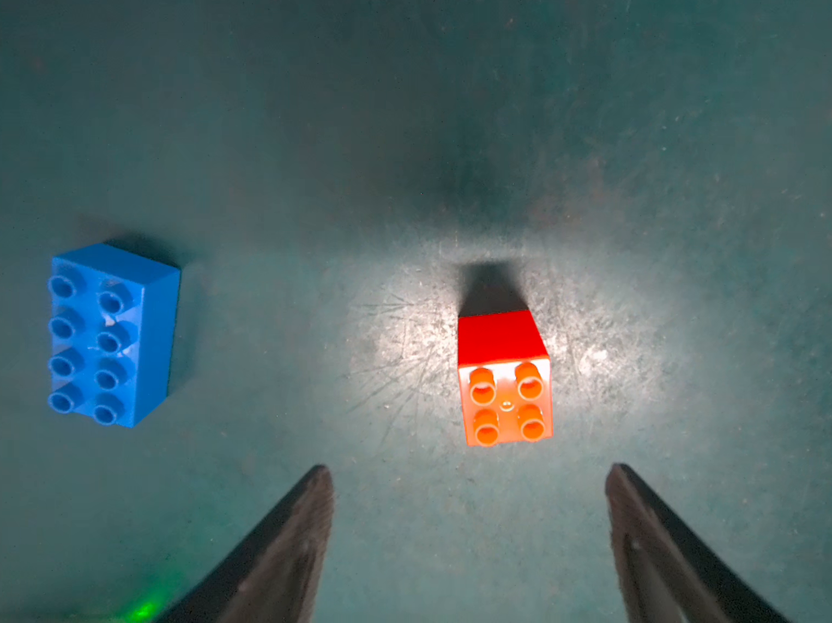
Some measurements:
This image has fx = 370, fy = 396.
Q1. To set a sponge in the same half of the image as the blue brick located at column 110, row 337, should the robot put it in the left or right half?
(A) left
(B) right
A1. A

Q2. After the wrist spins the camera half a turn around its viewing axis, where would the blue brick located at column 110, row 337 be relative to the red brick located at column 502, row 385: left or right?
(A) right
(B) left
A2. A

